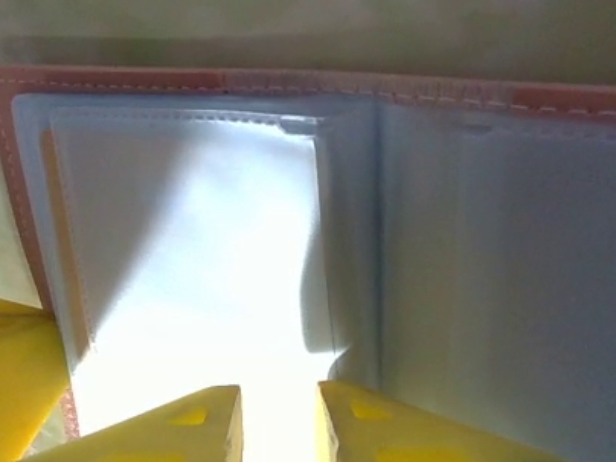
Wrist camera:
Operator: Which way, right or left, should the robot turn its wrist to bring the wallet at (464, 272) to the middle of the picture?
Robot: right
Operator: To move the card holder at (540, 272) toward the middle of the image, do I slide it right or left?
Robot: left
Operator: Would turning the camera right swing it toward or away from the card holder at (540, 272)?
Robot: toward
